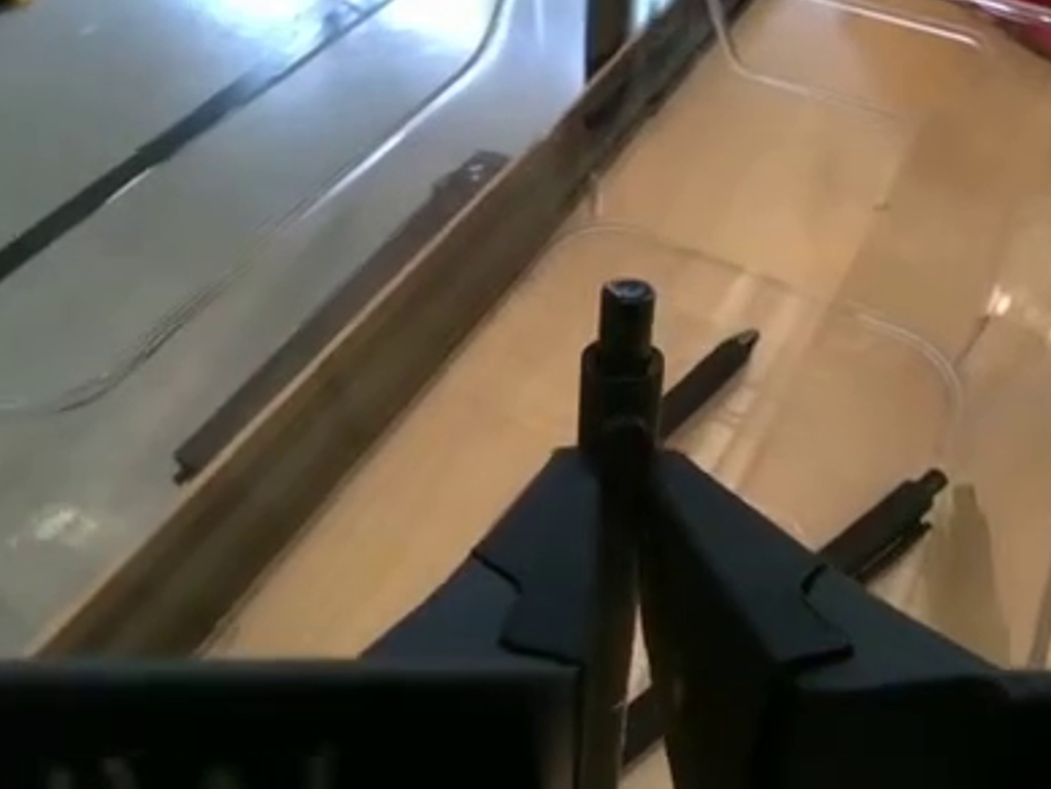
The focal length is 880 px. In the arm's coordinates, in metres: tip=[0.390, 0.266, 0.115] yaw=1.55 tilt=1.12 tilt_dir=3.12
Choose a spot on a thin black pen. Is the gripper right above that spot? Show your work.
Thin black pen: pixel (620, 433)
Where the gripper would land: (623, 496)
Gap right in the image: about -0.002 m
Gap up in the image: about 0.001 m
Image right, in the arm's axes = (cos(yaw), sin(yaw)) = (cos(1.55), sin(1.55)) = (0.021, 1.000)
Image up, in the arm's axes = (-sin(yaw), cos(yaw)) = (-1.000, 0.021)
Move = gap right * image right + gap up * image up = -0.002 * (0.021, 1.000) + 0.001 * (-1.000, 0.021) = (-0.001, -0.002) m
Target = tip + move = (0.390, 0.266) + (-0.001, -0.002) = (0.389, 0.264) m
Length of the move = sqrt((-0.001)^2 + (-0.002)^2) = 0.002 m
Lined up (within 0.02 m)? 0.002 < 0.02, so yes
